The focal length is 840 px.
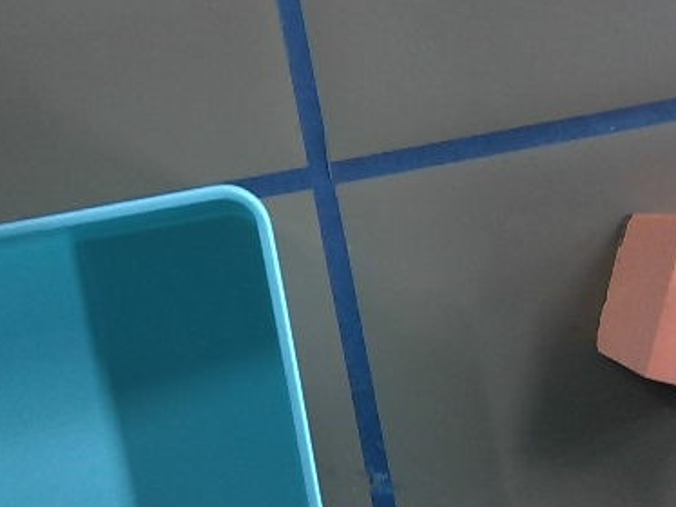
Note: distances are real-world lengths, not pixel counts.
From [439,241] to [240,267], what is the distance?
0.09m

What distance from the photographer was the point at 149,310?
0.36 metres

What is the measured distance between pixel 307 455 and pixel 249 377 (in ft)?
0.33

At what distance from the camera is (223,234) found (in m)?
0.35

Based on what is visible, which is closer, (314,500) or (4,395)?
(314,500)

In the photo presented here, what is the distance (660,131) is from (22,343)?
0.28m

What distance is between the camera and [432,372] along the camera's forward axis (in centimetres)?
36.5

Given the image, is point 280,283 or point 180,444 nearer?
point 280,283

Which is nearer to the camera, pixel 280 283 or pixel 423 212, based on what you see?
pixel 280 283

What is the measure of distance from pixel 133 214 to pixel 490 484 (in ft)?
0.67

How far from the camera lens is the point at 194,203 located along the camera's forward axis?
0.26 m

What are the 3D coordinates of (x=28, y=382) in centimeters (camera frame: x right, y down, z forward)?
(-13.1, 5.5, 35.6)

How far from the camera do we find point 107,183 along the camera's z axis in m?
0.35

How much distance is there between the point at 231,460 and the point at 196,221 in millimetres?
103

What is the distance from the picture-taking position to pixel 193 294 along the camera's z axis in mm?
356

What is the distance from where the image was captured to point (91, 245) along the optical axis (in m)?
0.35

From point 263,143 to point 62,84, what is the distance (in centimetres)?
8.8

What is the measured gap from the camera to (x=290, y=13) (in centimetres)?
35.1

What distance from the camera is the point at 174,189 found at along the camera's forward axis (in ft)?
1.16

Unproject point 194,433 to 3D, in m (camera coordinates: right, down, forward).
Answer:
(-0.061, 0.076, 0.360)

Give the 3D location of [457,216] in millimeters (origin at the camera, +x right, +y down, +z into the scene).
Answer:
(51, -16, 360)
